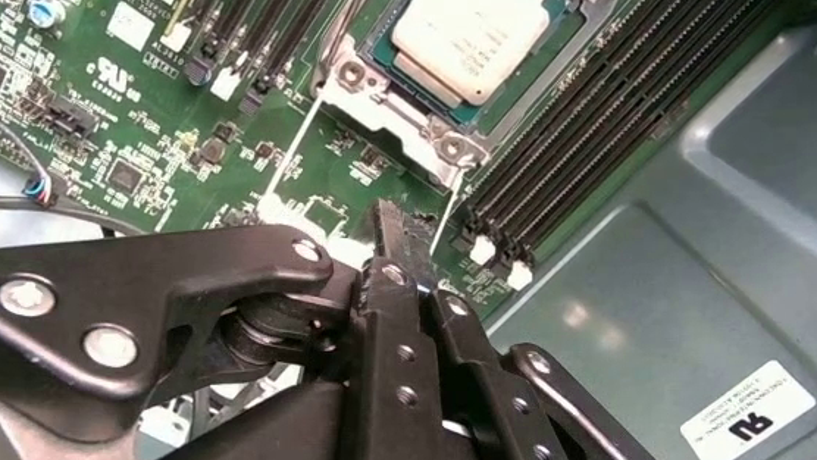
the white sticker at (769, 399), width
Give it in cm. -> About 1.5 cm.
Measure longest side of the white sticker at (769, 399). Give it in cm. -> About 3.0 cm.
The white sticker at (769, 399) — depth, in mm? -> About 143 mm.
